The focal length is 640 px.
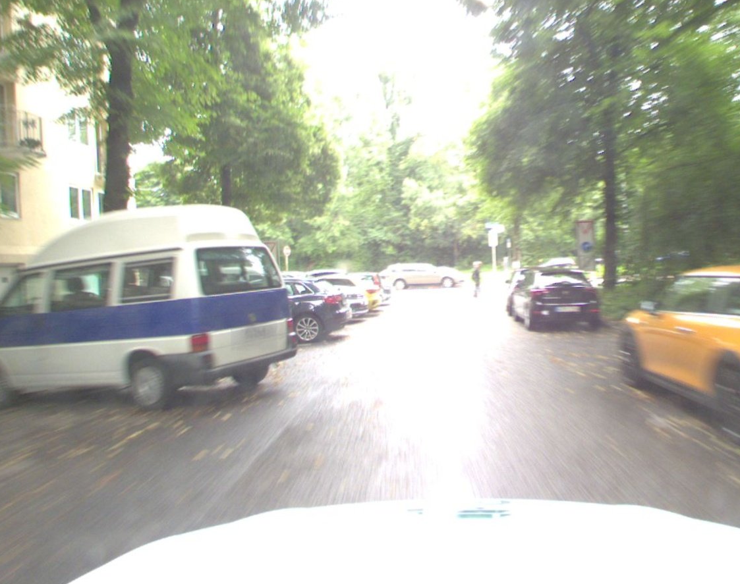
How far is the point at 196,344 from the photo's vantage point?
7.33 m

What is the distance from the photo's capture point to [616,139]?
1968cm

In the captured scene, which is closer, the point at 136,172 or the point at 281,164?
the point at 136,172

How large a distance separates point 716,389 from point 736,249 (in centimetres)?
1376

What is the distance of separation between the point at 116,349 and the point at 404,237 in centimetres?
7053

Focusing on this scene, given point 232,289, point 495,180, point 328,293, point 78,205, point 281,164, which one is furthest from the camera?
point 78,205

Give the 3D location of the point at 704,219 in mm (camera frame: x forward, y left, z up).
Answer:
(14053, -7854, 1662)

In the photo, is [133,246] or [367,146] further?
[367,146]

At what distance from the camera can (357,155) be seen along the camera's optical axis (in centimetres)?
7049

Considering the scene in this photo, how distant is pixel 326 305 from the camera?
14.0m

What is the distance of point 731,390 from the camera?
16.0ft

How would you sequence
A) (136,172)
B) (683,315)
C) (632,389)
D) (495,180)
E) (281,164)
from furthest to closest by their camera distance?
(281,164), (495,180), (136,172), (632,389), (683,315)

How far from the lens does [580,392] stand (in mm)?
7103

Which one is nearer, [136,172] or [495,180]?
[136,172]

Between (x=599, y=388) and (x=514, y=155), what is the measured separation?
13.4m

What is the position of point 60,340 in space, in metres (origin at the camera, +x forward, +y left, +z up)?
(8.40, 3.70, -0.57)

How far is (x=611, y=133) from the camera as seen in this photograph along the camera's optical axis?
1959 centimetres

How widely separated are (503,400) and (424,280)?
3070 cm

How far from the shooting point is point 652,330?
21.7 feet

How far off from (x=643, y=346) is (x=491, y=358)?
3.22 metres

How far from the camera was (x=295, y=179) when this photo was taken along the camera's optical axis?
2059cm

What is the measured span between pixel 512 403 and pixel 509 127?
15.5 meters

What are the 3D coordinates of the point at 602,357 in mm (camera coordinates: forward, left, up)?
(9581, -3628, -999)
